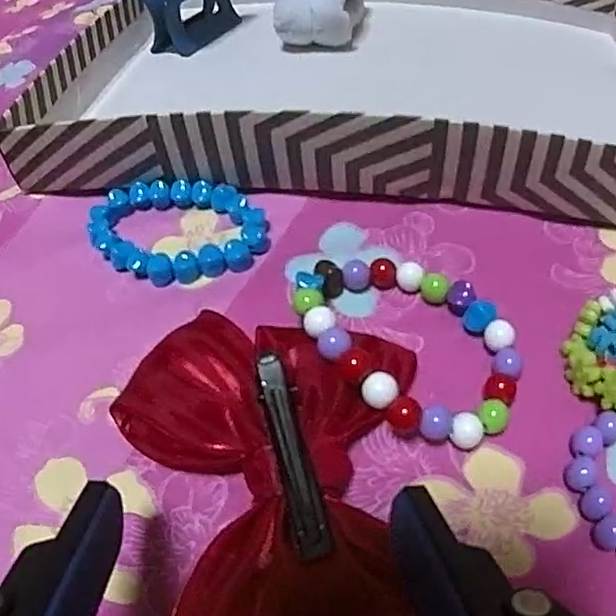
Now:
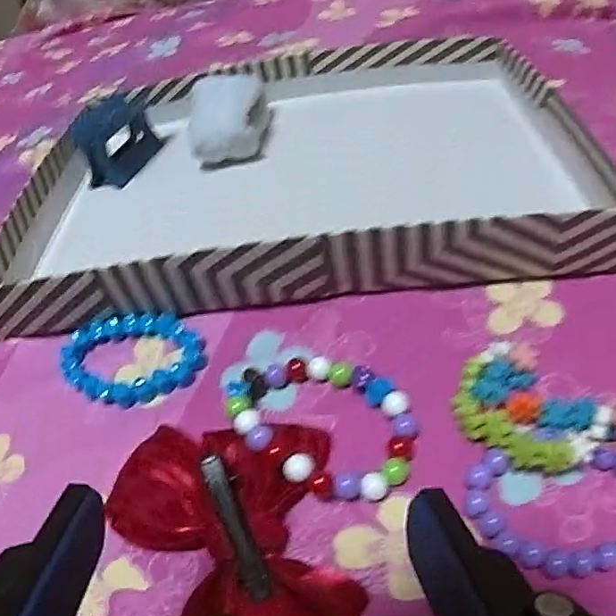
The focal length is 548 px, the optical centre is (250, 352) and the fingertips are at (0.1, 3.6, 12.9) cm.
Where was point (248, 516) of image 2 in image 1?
[307, 442]
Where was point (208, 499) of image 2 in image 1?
[257, 411]
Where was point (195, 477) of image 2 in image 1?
[243, 381]
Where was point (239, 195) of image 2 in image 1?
[324, 79]
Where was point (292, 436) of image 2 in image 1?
[372, 349]
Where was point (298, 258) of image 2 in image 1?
[402, 143]
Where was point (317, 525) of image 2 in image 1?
[388, 468]
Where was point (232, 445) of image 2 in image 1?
[295, 348]
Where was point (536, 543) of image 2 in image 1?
out of view
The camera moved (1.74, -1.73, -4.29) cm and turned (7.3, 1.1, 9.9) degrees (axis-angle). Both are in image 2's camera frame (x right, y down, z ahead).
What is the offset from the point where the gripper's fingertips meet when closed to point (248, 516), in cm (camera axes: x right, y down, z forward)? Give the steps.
In image 1: (307, 442)
Lens distortion: small
Without the rotation = (307, 442) rotated by (-7.3, -1.1, -9.9) degrees = (319, 504)
Parallax in x = 319 - 248 = 71 px
Pixels from centre = 319 - 250 = 69 px
Depth = (focal length * move right - pixels from centre * move ahead) / parallax = (548 * 1.74 - 69 * (-4.29)) / 71 = (953.52 - (-296.01)) / 71 = 1249.53 / 71 = 17.6 cm
Right of the camera = (x - centre x) * depth / focal length = (248 - 250) * 17.6 / 548 = -0.1 cm
Down from the camera = (y - centre y) * depth / focal length = (516 - 352) * 17.6 / 548 = 5.3 cm
Offset = (right, down, depth) - fingertips = (-0.1, 5.3, 17.6) - (0.1, 3.6, 12.9) = (-0.2, 1.7, 4.7) cm
Would closing now pinch that exact spot? no
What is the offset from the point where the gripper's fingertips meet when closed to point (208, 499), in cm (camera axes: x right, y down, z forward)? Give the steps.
In image 1: (257, 411)
Lens distortion: small
Without the rotation = (257, 411) rotated by (-7.3, -1.1, -9.9) degrees = (263, 481)
Parallax in x = 263 - 208 = 55 px
Pixels from centre = 263 - 250 = 13 px
Depth = (focal length * move right - pixels from centre * move ahead) / parallax = (548 * 1.74 - 13 * (-4.29)) / 55 = (953.52 - (-55.77)) / 55 = 1009.29 / 55 = 18.4 cm
Right of the camera ~ -1.5 cm
Down from the camera ~ 5.1 cm
Offset = (right, down, depth) - fingertips = (-1.5, 5.1, 18.4) - (0.1, 3.6, 12.9) = (-1.6, 1.5, 5.5) cm
Would closing now pinch that exact spot? no
